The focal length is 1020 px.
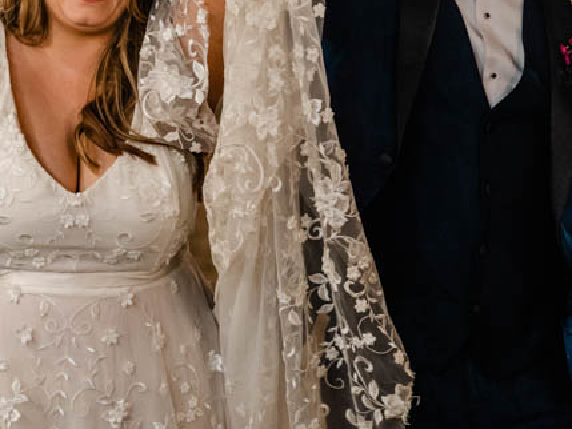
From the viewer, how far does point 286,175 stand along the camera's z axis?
5.46 feet

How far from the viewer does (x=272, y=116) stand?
1632 millimetres

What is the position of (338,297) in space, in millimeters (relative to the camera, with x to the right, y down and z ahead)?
(83, 133, 1673)

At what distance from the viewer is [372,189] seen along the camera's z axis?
5.60 ft

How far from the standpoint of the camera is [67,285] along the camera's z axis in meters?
1.71

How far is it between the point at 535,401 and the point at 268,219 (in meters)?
0.57

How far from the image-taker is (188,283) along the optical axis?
1.83 metres

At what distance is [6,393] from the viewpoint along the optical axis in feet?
5.54

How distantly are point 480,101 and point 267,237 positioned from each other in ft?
1.43

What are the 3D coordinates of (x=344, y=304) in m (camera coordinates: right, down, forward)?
(0.09, 0.14, 1.68)

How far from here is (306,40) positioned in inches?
64.3

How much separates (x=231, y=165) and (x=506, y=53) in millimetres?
536

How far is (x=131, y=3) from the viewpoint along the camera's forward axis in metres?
1.77

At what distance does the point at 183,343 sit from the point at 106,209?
0.89 ft

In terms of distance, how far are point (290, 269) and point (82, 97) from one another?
479mm

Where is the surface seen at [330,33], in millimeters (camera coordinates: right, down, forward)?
(77, -317, 1781)

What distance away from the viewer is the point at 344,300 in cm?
168

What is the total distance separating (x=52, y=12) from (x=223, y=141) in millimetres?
418
